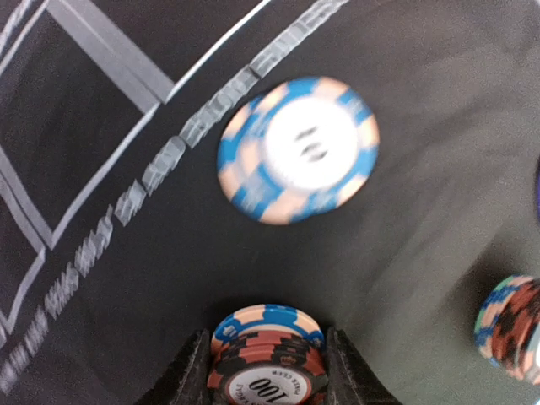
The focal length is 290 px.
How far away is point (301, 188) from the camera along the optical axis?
0.279 feet

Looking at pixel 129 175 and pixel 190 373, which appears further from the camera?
pixel 129 175

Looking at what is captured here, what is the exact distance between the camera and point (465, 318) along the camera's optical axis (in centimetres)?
9.0

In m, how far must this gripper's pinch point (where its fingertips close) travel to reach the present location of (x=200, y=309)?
0.027

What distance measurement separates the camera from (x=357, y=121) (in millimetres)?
84

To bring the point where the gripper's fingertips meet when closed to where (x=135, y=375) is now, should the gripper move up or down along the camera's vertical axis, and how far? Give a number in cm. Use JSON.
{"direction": "down", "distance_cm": 2.3}

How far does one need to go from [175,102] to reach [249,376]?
0.088 m

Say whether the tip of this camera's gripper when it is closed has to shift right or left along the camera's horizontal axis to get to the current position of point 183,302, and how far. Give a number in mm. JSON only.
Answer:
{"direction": "left", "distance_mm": 30}

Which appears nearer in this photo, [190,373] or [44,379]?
[190,373]

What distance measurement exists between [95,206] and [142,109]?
0.039 m

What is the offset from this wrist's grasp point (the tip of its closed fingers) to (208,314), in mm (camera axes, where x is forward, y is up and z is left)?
(0, 11, 21)

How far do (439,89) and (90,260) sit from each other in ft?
0.468

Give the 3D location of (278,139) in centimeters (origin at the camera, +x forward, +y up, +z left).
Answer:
(8.4, 1.8, -0.3)

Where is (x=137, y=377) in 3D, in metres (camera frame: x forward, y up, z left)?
(0.097, -0.076, 0.055)

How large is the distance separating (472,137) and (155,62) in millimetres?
117

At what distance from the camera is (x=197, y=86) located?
0.089 meters

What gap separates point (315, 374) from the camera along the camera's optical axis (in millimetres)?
70

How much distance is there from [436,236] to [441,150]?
0.030 meters

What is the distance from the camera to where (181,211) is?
92 mm

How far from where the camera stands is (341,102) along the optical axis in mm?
83

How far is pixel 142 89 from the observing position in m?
0.090

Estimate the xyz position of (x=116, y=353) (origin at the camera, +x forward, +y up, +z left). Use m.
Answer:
(0.097, -0.065, 0.063)

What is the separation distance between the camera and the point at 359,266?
0.296 ft

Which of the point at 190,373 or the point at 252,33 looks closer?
the point at 190,373

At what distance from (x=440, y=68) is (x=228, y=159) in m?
0.081
